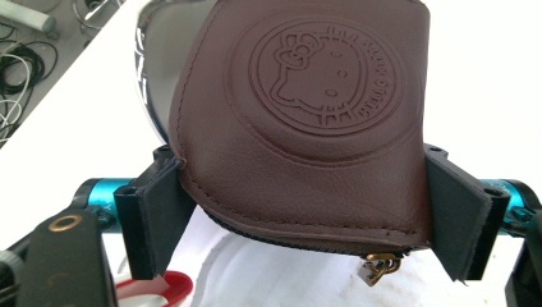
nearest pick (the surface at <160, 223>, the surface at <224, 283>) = the surface at <160, 223>
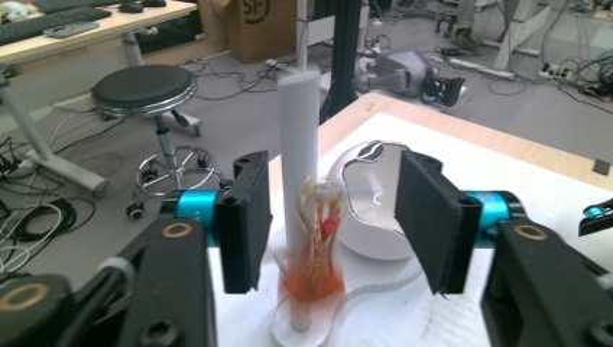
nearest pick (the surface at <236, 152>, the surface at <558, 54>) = the surface at <236, 152>
